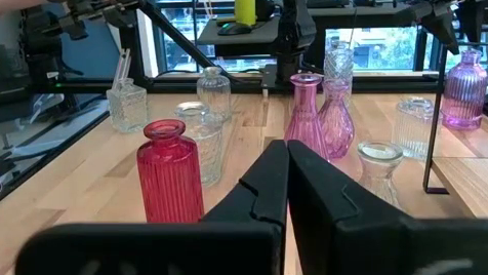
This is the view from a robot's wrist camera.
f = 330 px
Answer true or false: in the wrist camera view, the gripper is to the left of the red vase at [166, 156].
false
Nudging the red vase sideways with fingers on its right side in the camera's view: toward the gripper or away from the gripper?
away from the gripper
